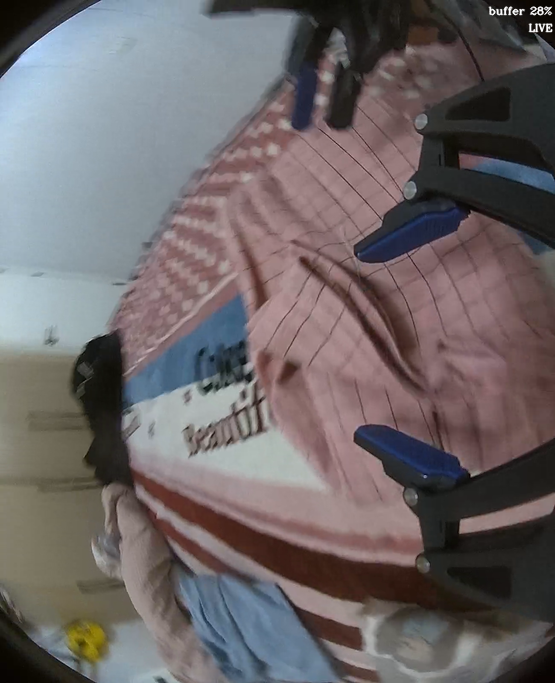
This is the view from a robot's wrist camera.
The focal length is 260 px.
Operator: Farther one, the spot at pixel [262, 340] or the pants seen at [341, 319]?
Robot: The spot at pixel [262, 340]
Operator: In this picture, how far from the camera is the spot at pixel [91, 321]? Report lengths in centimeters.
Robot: Roughly 209.2 centimetres
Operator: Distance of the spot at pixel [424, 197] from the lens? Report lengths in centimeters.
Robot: Roughly 6.3 centimetres
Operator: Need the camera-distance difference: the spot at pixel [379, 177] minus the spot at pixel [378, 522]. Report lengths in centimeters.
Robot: Roughly -2.4 centimetres
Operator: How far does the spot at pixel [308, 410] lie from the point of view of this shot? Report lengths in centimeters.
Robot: Roughly 17.6 centimetres
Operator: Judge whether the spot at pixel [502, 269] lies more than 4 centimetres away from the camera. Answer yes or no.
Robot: Yes
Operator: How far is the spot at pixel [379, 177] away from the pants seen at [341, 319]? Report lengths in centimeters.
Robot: Roughly 10.6 centimetres
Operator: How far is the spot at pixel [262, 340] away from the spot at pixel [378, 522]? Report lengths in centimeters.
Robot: Roughly 17.7 centimetres
